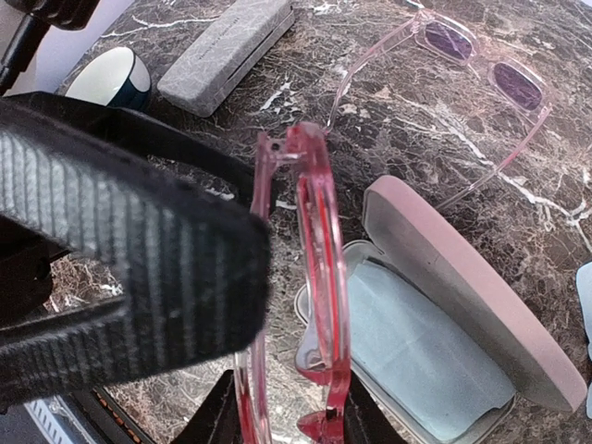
the spot at (73, 43) behind the spot at (450, 67) (depth) = 18.8 cm
